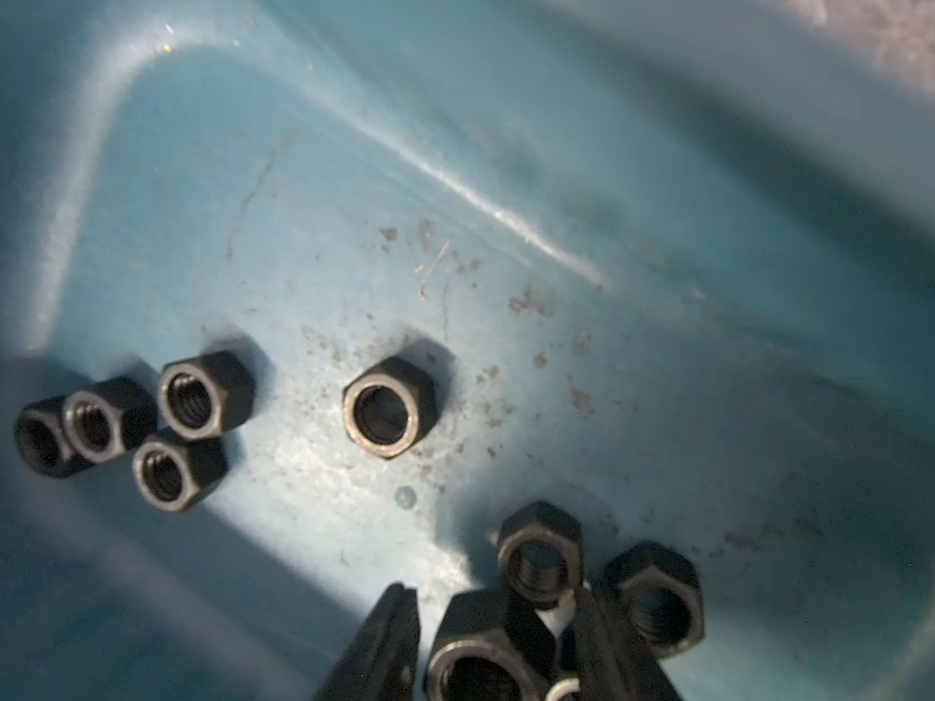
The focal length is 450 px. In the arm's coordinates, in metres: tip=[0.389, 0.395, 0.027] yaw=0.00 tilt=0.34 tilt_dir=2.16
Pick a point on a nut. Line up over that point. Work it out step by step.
Nut: at (483, 682)
Spot straight below the gripper: (493, 615)
Gap right in the image ≈ -0.002 m
Gap up in the image ≈ -0.013 m
Image right, in the arm's axes = (cos(yaw), sin(yaw)) = (cos(0.00), sin(0.00)) = (1.000, 0.000)
Image up, in the arm's axes = (-sin(yaw), cos(yaw)) = (0.000, 1.000)
Move = gap right · image right + gap up · image up = -0.002 · (1.000, 0.000) + (-0.013) · (0.000, 1.000) = (-0.002, -0.013) m
Target = tip + move = (0.389, 0.395) + (-0.002, -0.013) = (0.387, 0.382) m
Distance to move = √((-0.002)² + (-0.013)²) = 0.013 m
Lined up to begin with (within 0.02 m)? 0.013 < 0.02, so yes
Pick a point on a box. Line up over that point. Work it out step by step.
Box: at (543, 199)
Spot straight below the gripper: (493, 615)
Gap right in the image ≈ 0.008 m
Gap up in the image ≈ 0.080 m
Image right, in the arm's axes = (cos(yaw), sin(yaw)) = (cos(0.00), sin(0.00)) = (1.000, 0.000)
Image up, in the arm's axes = (-sin(yaw), cos(yaw)) = (0.000, 1.000)
Move = gap right · image right + gap up · image up = 0.008 · (1.000, 0.000) + 0.080 · (0.000, 1.000) = (0.008, 0.080) m
Target = tip + move = (0.389, 0.395) + (0.008, 0.080) = (0.397, 0.475) m
Distance to move = √(0.008² + 0.080²) = 0.080 m
Lined up to begin with (within 0.02 m)? 0.080 ≥ 0.02, so no
